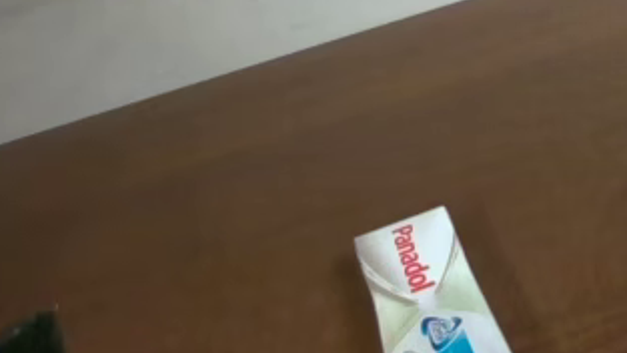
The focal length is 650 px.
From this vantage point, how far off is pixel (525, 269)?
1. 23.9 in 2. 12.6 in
2
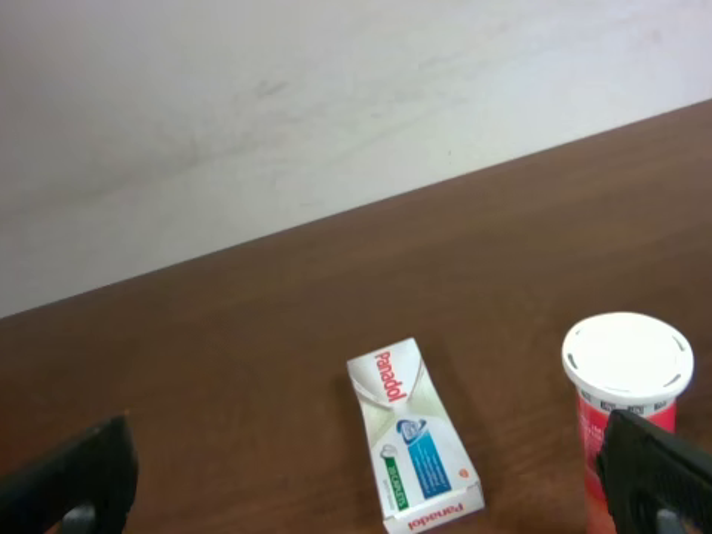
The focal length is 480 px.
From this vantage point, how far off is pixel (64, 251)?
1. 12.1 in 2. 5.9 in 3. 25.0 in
3
